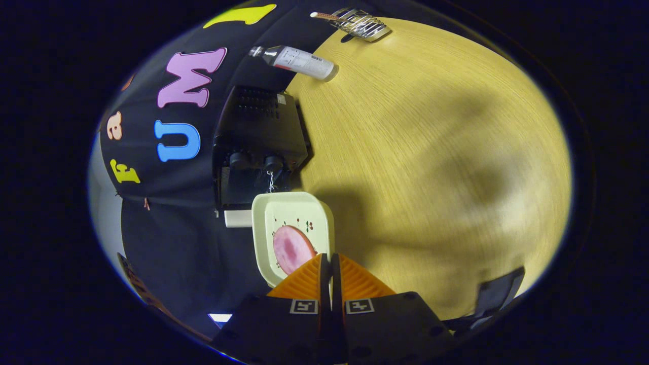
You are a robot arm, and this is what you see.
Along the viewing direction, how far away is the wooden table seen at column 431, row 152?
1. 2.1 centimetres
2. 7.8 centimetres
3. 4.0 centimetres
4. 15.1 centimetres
4. 15.1 centimetres
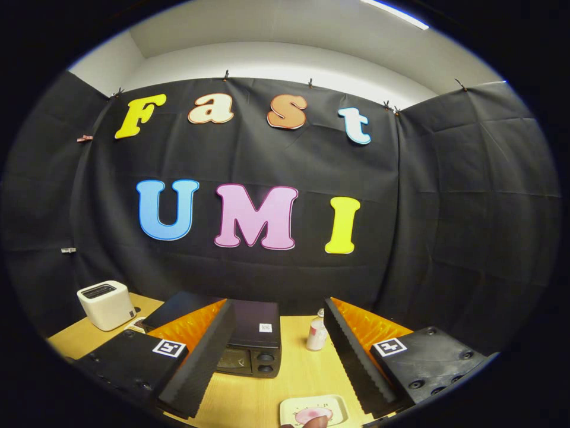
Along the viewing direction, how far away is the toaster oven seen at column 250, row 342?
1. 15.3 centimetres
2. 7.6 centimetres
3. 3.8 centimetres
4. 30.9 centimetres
4. 30.9 centimetres
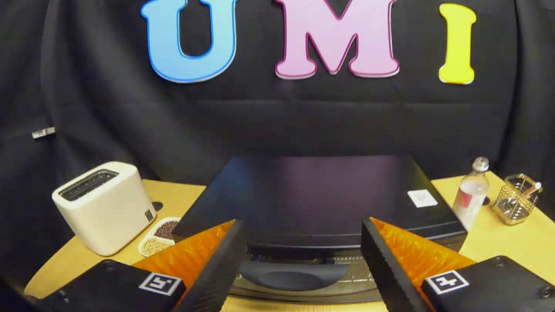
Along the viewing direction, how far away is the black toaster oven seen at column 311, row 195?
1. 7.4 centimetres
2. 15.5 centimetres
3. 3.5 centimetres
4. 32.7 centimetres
4. 32.7 centimetres
